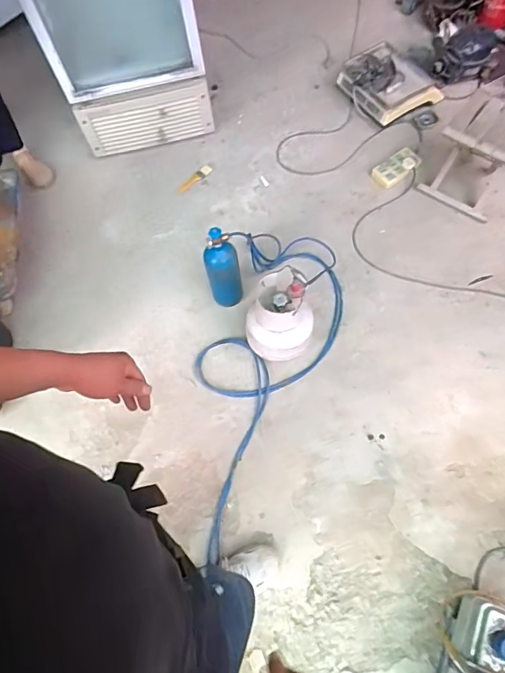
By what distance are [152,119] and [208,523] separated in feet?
4.635

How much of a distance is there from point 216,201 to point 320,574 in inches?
51.32

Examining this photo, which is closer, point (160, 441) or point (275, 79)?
point (160, 441)

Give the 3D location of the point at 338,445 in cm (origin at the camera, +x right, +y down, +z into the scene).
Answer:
(24.9, 31.5, 133.3)

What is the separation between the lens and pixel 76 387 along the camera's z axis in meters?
0.561

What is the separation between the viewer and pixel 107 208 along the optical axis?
171.6cm

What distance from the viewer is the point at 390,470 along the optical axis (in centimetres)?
129.7

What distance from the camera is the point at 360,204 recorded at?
1659 mm

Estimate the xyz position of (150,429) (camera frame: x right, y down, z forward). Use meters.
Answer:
(-0.304, 0.278, 1.379)

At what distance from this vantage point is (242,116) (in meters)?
1.878

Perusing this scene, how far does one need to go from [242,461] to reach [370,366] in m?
0.483

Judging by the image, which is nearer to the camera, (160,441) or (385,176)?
(160,441)

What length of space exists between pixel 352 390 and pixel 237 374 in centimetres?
35.3

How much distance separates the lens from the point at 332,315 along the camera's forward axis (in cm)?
148.5

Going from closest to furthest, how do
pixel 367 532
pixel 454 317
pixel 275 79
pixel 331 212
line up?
1. pixel 367 532
2. pixel 454 317
3. pixel 331 212
4. pixel 275 79

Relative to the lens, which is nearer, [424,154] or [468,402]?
[468,402]

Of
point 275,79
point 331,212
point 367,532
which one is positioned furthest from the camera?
point 275,79

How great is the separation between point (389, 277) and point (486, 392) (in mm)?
469

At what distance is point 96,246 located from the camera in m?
1.659

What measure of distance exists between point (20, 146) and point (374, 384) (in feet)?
5.219

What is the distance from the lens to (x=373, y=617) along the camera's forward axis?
3.803 feet

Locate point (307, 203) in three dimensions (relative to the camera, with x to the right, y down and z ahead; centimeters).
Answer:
(20.0, -48.2, 167.7)

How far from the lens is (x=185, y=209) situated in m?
1.707
